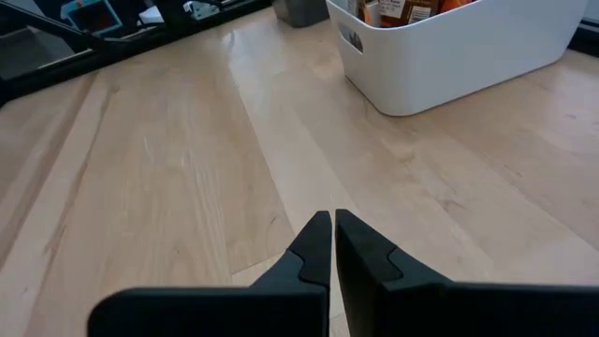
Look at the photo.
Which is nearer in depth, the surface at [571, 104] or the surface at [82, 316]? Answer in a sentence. Out of the surface at [571, 104] and the surface at [82, 316], closest to the camera is the surface at [82, 316].
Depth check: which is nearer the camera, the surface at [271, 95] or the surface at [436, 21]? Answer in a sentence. Measured from the camera, the closer of the surface at [271, 95] and the surface at [436, 21] is the surface at [436, 21].
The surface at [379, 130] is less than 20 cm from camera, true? no
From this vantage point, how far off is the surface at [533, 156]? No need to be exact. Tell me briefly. The depth of the surface at [533, 156] is 21 cm.
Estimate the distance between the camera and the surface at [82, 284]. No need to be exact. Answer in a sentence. Relative to the camera, the surface at [82, 284] sits at a depth of 22 cm.
